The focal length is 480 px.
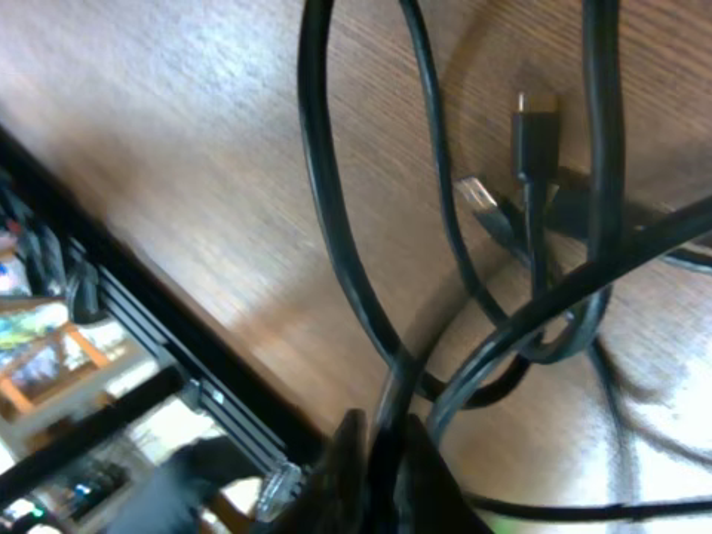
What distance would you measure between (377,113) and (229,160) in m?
0.11

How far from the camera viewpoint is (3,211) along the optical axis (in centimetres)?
43.7

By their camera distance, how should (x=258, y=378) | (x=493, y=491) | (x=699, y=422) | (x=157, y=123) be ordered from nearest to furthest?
(x=699, y=422)
(x=493, y=491)
(x=157, y=123)
(x=258, y=378)

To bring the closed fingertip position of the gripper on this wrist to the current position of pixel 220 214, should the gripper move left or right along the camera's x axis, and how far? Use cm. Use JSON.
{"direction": "left", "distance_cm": 8.8}

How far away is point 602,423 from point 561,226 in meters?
0.09

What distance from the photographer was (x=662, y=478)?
7.20 inches

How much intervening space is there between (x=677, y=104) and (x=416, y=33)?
8.8 centimetres

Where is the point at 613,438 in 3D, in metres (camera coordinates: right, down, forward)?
(0.105, 0.070, 0.189)

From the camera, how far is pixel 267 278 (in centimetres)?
29.4

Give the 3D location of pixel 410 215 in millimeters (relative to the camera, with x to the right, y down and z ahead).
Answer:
(24, -22, 208)

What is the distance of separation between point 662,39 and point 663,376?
11.2 centimetres

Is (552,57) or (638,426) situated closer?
(552,57)

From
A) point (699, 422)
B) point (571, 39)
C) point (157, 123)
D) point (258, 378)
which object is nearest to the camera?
point (571, 39)

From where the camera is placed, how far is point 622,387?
17.8 cm

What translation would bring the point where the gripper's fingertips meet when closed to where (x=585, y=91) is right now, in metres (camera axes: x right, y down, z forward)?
(0.062, -0.087, 0.044)

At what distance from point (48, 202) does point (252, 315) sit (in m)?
0.23

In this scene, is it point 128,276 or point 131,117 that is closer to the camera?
point 131,117

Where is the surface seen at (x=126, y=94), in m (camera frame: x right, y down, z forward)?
(-0.141, -0.107, 0.306)

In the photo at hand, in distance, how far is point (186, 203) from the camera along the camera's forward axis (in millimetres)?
316

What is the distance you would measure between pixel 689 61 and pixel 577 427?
145 mm

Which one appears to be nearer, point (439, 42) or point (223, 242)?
point (439, 42)

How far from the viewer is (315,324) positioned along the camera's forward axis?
28.4 cm

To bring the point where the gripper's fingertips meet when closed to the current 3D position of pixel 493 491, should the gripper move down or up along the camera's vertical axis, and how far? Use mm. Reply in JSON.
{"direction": "down", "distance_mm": 84}

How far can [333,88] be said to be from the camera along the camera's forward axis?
0.20 meters

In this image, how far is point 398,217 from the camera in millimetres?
212

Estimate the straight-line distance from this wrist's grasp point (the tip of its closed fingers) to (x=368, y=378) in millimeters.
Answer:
182

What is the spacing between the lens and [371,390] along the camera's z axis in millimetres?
277
